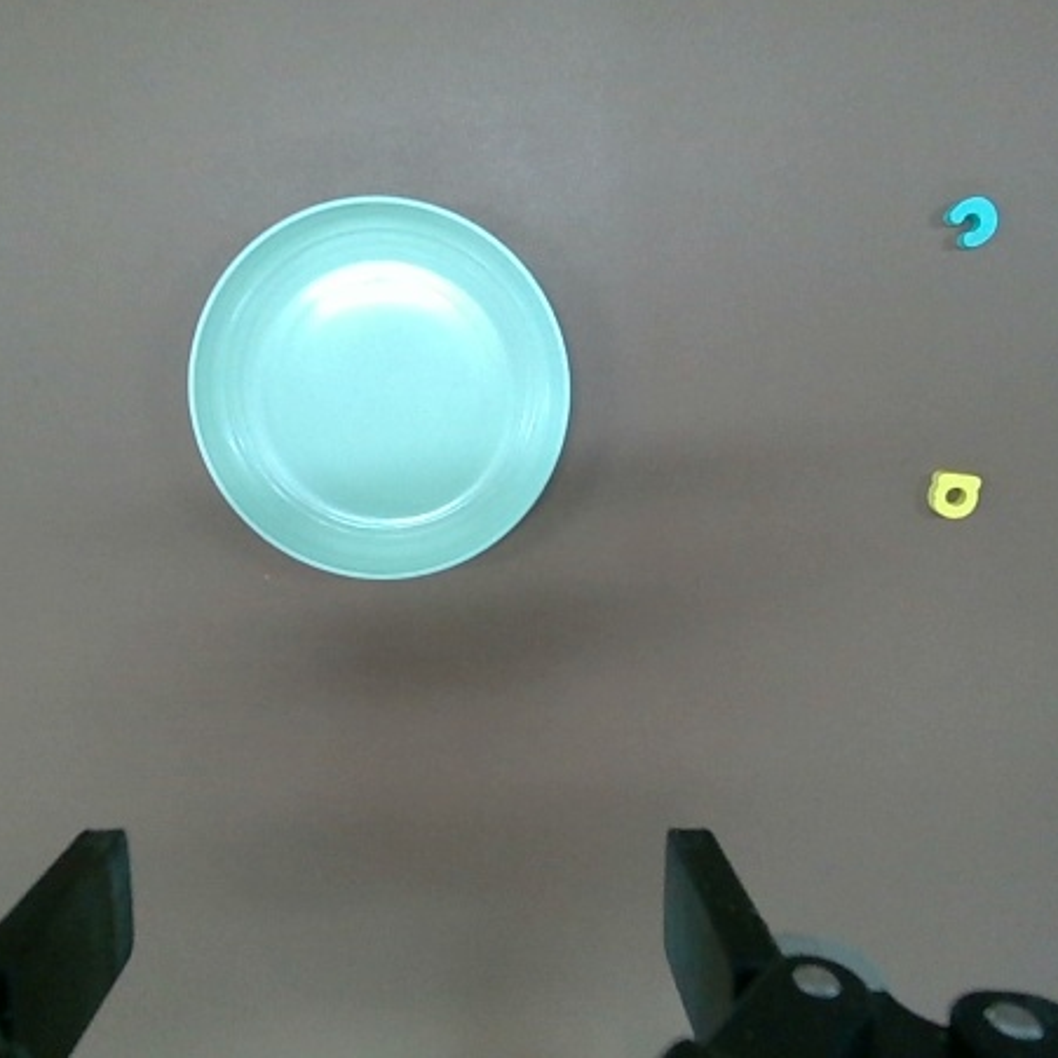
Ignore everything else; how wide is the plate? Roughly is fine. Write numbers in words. Twenty centimetres
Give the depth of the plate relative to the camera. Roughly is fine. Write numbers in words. Forty-nine centimetres
